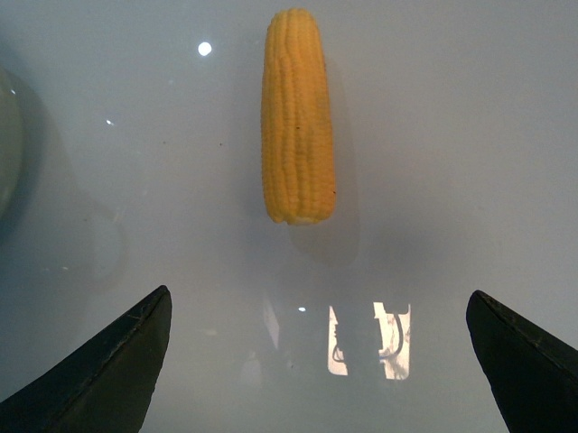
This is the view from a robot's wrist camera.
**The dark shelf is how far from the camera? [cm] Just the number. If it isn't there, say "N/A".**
N/A

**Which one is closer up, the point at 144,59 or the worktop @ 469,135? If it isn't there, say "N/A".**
worktop @ 469,135

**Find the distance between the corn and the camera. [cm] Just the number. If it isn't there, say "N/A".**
22.8

